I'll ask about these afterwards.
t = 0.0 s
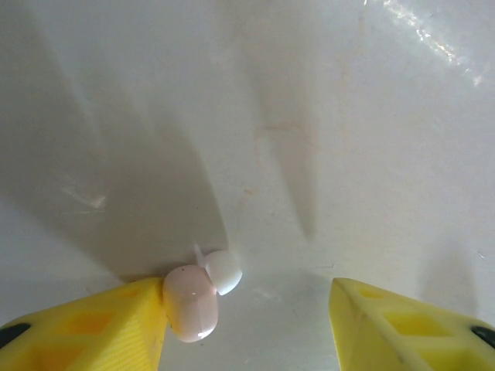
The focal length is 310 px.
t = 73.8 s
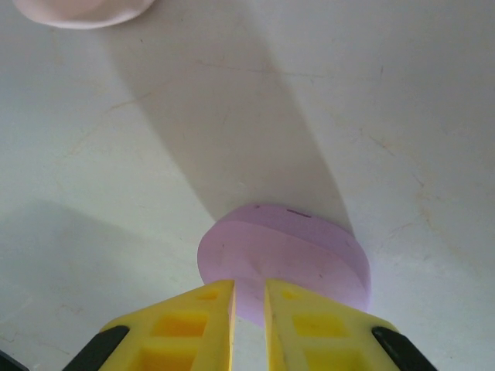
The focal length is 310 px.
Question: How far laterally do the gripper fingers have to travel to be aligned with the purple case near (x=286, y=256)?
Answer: Right 1 centimeter

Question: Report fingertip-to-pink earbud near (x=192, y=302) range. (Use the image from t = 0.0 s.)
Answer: 2 centimeters

